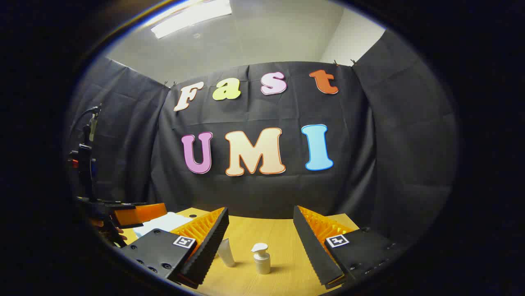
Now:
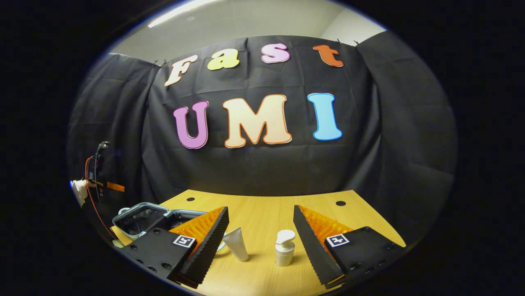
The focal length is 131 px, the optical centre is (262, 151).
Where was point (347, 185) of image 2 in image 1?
[339, 210]
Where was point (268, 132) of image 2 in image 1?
[264, 164]
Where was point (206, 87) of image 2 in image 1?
[211, 118]
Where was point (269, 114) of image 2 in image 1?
[265, 147]
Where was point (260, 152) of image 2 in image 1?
[257, 180]
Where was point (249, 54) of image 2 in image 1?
[249, 85]
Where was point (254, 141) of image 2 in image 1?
[251, 171]
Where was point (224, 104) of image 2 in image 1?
[226, 136]
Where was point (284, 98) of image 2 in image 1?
[279, 131]
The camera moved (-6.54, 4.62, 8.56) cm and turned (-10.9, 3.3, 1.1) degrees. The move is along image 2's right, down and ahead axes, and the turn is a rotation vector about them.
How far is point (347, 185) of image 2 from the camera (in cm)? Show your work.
In image 1: (339, 210)
Lens distortion: too large to triangulate
Estimated depth ≈ 66.7 cm
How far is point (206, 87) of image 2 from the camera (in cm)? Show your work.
In image 1: (211, 118)
Lens distortion: too large to triangulate
Estimated depth ≈ 73.1 cm
